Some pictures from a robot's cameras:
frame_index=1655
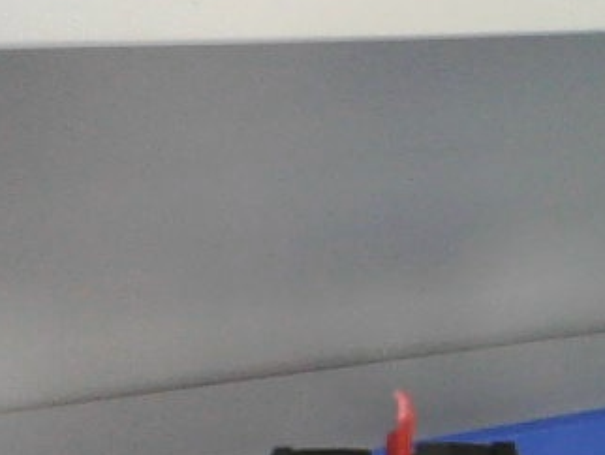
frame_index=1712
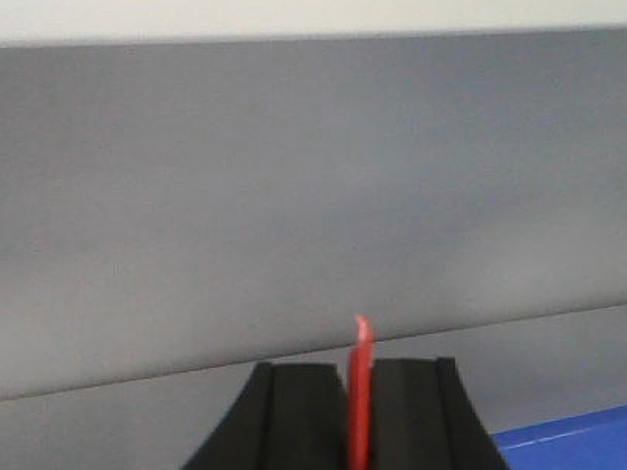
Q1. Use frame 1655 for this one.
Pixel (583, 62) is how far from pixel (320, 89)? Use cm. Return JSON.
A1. {"value_cm": 21.4}

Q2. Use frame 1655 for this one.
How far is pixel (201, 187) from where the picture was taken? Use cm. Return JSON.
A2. {"value_cm": 67.4}

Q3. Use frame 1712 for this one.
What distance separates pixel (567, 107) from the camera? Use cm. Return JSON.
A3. {"value_cm": 62.1}

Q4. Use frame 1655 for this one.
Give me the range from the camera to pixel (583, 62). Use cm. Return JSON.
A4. {"value_cm": 72.1}

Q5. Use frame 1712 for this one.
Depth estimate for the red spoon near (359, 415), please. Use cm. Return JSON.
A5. {"value_cm": 9.8}

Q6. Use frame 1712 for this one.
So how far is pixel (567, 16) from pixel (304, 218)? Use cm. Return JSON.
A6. {"value_cm": 39.1}

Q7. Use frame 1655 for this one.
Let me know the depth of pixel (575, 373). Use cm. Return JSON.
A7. {"value_cm": 68.3}

